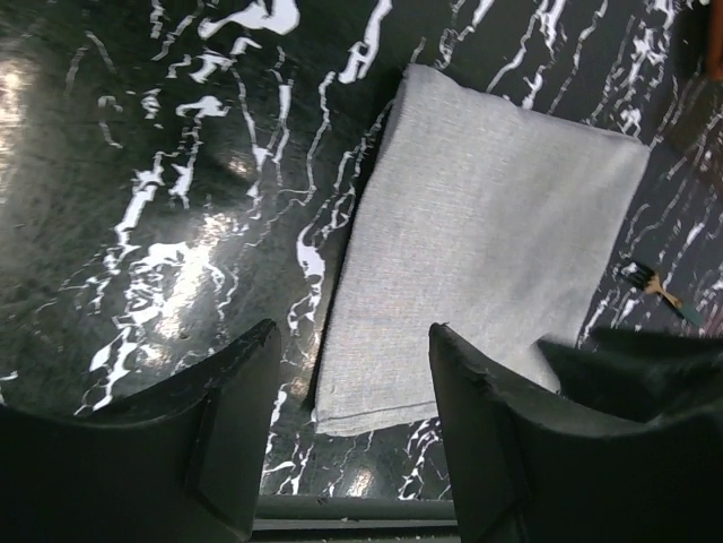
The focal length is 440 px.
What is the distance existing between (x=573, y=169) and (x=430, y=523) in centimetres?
36.3

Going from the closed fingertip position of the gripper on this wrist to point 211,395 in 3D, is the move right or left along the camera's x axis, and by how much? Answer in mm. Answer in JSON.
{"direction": "left", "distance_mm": 27}

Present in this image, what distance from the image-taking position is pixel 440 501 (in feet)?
1.41

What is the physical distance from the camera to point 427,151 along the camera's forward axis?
26.6 cm

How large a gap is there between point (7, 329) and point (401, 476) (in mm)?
312

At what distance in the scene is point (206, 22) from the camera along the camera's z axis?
203 millimetres

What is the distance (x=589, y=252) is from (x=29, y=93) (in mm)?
397

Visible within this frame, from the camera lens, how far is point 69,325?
0.730 feet

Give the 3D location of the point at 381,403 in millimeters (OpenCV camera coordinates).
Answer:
(14, 98, 340)

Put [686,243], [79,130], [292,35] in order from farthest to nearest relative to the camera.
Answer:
[686,243] → [292,35] → [79,130]

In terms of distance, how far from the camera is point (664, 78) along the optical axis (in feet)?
1.19

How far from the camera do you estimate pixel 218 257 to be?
0.24 m

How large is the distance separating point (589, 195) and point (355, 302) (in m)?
0.21

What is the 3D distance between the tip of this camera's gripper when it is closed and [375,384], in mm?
193

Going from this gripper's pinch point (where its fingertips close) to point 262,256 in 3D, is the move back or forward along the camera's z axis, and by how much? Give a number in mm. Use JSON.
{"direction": "forward", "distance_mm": 108}

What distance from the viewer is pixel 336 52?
235 mm

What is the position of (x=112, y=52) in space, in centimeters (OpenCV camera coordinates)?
(-11.0, -9.8, 19.2)

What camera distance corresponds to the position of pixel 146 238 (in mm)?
225

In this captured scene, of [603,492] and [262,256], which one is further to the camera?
[262,256]

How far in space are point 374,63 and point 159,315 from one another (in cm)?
18.4

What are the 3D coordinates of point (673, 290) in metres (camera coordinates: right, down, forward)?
(0.352, 0.016, 0.493)

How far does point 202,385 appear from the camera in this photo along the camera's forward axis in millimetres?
88

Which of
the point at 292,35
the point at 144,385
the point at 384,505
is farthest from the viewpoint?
the point at 384,505

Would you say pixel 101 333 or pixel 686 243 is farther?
pixel 686 243

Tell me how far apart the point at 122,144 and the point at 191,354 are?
0.12 m

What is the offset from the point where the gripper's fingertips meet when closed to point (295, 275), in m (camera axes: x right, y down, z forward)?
(-0.040, -0.019, 0.122)

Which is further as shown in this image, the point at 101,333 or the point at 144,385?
the point at 144,385
